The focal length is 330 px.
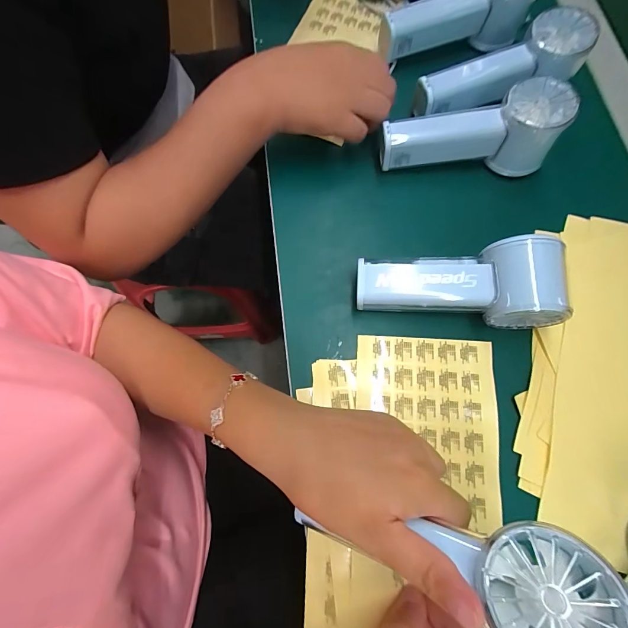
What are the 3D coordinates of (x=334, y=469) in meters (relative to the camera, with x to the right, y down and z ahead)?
(0.010, 0.080, 0.170)

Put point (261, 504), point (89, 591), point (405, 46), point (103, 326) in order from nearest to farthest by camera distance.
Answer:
point (89, 591), point (103, 326), point (405, 46), point (261, 504)

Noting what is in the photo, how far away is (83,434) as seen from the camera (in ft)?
0.59

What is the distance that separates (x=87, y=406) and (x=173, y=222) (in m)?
0.16

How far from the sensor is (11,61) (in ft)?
0.78

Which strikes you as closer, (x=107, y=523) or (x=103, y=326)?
(x=107, y=523)

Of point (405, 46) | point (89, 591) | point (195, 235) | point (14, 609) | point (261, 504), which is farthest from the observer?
point (195, 235)

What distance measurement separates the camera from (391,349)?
0.27m

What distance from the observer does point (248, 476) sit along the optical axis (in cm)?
39.7

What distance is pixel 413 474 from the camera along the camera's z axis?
174 mm

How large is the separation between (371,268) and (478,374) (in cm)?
11.6

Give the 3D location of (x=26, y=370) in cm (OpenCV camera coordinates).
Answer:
(-15.0, 3.0, 17.4)

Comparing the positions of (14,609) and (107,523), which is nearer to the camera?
(14,609)

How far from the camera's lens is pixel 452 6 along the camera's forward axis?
0.32m

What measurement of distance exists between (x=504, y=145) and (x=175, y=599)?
0.48 meters

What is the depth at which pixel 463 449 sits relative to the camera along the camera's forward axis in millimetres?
244

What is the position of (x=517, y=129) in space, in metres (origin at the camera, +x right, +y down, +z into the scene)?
(0.167, -0.151, 0.273)

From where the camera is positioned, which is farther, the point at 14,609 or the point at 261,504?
the point at 261,504

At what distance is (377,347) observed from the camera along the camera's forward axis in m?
0.27

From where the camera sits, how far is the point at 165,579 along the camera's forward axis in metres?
0.27

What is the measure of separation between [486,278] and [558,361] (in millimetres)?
92

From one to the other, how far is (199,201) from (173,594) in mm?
330

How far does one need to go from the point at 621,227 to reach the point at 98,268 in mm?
477
